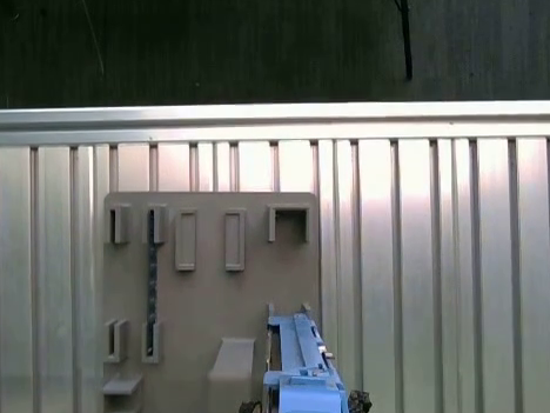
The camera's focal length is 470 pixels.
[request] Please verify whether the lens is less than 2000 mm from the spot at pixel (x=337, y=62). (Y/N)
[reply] Y
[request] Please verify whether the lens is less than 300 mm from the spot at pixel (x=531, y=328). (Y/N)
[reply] N
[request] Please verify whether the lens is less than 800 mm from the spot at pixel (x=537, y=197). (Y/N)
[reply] Y
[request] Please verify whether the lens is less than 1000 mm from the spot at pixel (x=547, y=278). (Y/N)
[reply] Y
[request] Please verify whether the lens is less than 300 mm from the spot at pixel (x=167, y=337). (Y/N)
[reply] N
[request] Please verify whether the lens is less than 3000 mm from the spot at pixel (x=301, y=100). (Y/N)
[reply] Y
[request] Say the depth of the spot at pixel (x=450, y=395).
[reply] 448 mm
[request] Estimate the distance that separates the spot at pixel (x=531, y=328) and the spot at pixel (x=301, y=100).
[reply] 933 mm
